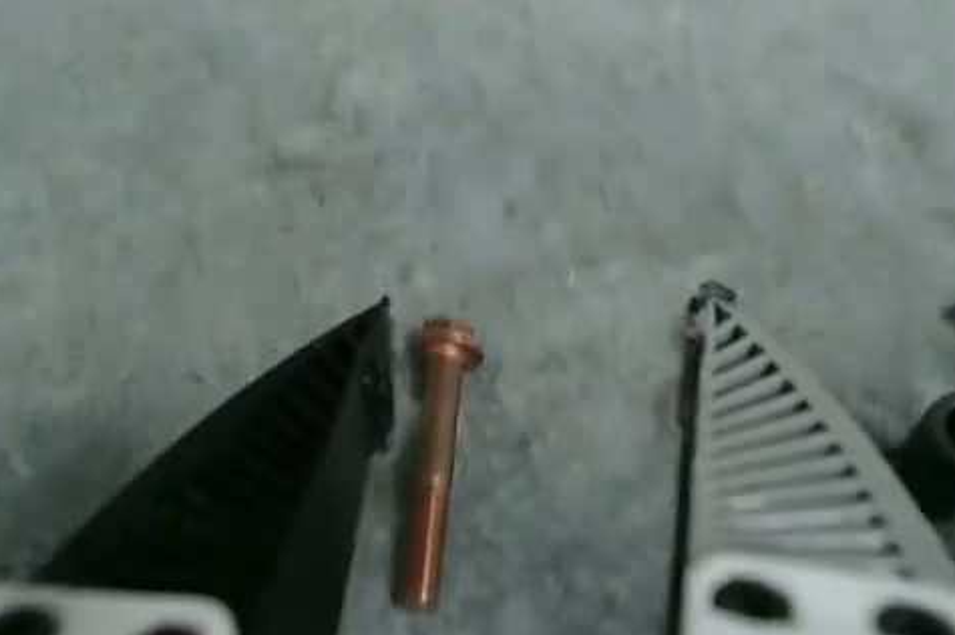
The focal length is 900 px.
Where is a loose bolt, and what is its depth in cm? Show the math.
Pixel: (433, 463)
Edges: (429, 611), (454, 320)
Span in the image = sqrt((454 - 429)^2 + (611 - 320)^2) = 292 px
True span ≈ 7.1 cm
Distance = focal length * true span / span in the image = 900 * 7.1 / 292 = 21.9 cm
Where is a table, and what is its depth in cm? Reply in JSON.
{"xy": [600, 111], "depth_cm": 31.5}
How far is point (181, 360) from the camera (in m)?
0.262
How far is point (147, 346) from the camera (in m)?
0.268
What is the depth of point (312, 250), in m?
0.287
